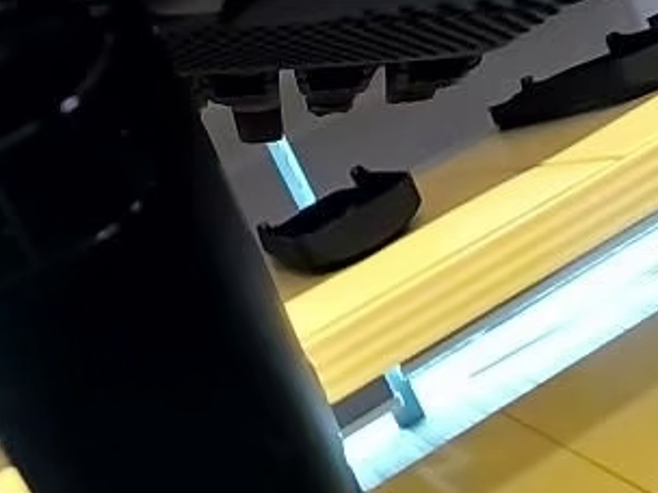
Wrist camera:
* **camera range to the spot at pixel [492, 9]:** 2.7 in.
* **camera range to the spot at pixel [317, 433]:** 3.4 in.
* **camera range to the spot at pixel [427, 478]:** 34.3 in.
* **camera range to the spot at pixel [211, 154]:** 3.0 in.
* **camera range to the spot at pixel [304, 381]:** 3.4 in.
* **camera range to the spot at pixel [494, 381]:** 50.4 in.
